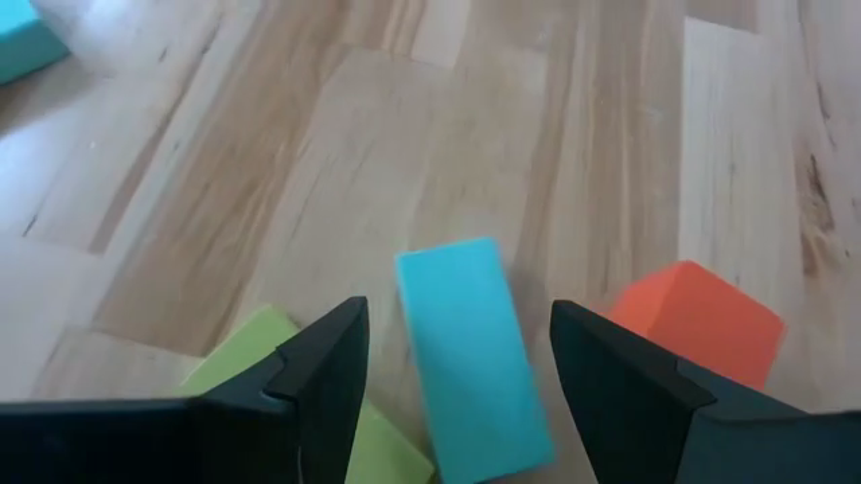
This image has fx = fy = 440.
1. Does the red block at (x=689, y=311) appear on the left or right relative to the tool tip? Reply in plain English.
Measured against the claw, the red block at (x=689, y=311) lies right.
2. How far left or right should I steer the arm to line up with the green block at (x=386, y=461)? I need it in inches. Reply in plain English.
The sideways correction needed to align the end effector with the green block at (x=386, y=461) is 0.9 in left.
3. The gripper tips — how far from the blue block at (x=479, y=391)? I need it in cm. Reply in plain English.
Right now, the blue block at (x=479, y=391) is 1.8 cm from the gripper tips.
